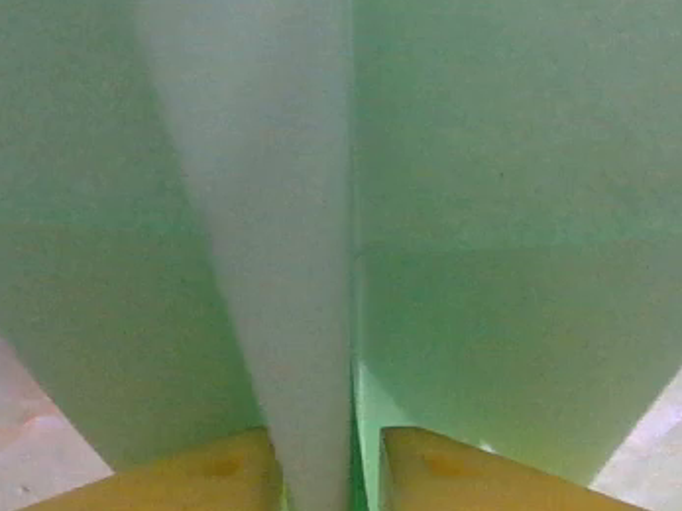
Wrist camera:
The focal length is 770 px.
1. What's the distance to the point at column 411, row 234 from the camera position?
The photo places the point at column 411, row 234 at a depth of 7.4 cm.
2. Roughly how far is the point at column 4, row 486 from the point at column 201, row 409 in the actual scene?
The straight-line distance between the point at column 4, row 486 and the point at column 201, row 409 is 4.8 cm.
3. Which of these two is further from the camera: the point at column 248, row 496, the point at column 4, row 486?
Of the point at column 248, row 496 and the point at column 4, row 486, the more remote from the camera is the point at column 4, row 486.
